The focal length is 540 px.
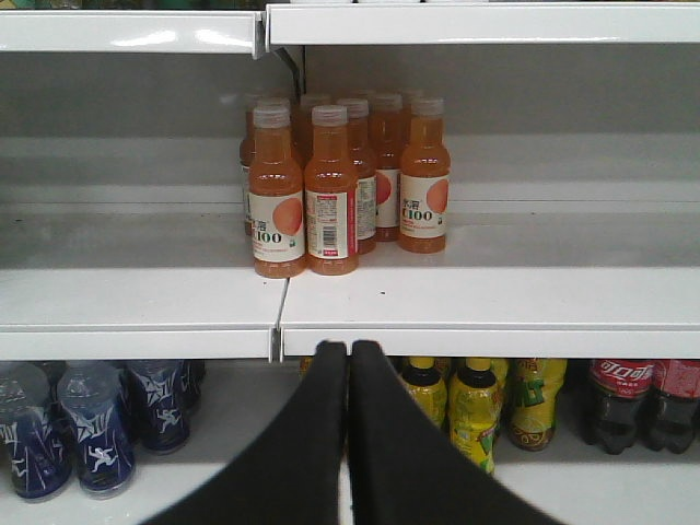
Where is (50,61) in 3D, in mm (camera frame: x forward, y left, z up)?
(776, 421, 262)

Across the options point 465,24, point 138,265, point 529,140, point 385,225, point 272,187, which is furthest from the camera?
point 529,140

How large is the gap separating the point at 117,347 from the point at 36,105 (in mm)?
458

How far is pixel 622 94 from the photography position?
31.07 inches

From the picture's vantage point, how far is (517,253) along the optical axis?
0.713 meters

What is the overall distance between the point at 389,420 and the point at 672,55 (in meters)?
0.869

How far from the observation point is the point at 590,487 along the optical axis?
726mm

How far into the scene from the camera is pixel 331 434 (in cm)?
8.0

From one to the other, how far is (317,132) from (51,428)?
0.506 metres

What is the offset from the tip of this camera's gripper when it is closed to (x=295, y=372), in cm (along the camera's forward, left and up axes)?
(84.3, 9.2, -19.5)

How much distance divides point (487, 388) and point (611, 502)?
23.7cm

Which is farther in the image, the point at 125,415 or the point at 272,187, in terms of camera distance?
the point at 125,415

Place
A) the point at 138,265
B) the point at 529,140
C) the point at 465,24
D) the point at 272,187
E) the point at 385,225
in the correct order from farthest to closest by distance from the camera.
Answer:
the point at 529,140 > the point at 385,225 > the point at 138,265 > the point at 272,187 > the point at 465,24

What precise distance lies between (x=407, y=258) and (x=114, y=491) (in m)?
0.490

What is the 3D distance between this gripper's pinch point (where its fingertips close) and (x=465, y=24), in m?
0.383

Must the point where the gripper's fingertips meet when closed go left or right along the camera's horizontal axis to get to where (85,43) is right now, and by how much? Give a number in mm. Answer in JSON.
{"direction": "left", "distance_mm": 208}

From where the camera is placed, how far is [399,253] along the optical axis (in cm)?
71.5

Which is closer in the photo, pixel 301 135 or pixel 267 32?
pixel 267 32

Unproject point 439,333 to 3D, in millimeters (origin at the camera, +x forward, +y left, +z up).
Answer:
(547, -93, -88)

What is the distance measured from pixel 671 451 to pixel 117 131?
930 mm

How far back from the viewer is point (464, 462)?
0.074m

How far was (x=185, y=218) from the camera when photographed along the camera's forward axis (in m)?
0.839

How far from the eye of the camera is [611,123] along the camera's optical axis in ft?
2.641

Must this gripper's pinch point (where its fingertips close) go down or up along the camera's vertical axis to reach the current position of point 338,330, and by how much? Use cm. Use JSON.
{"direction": "down", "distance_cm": 5.7}

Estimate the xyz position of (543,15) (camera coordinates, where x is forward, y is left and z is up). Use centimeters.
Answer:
(42.6, -15.3, 18.0)

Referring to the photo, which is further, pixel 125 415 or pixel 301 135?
pixel 125 415

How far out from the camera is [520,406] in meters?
0.761
